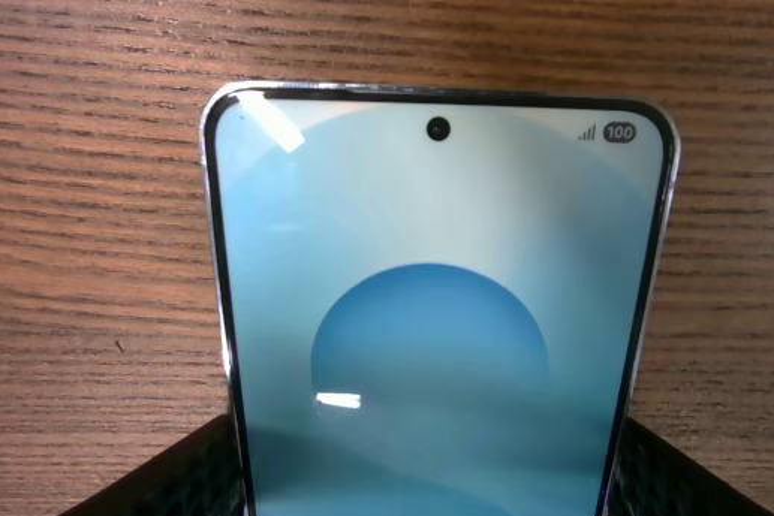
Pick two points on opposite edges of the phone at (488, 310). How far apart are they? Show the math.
Physical size ≈ 6.8 cm
Opposite edges: (220, 310), (645, 310)
Size in the image = 645 − 220 = 425 px
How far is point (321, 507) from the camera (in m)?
0.09
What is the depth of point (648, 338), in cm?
9.1
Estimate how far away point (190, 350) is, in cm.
9.2
